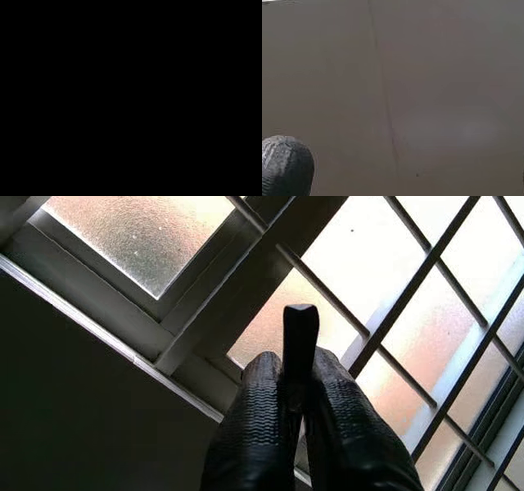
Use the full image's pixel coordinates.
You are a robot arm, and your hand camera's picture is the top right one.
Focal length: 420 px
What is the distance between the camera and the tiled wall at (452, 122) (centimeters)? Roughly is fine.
About 38 cm
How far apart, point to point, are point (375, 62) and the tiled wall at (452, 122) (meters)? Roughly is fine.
About 0.10 m
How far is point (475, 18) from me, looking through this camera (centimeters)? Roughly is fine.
About 39 cm
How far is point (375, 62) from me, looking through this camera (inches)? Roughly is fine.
About 13 in
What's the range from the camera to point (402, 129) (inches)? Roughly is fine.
About 14 in
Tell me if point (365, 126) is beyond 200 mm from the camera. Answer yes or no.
Yes
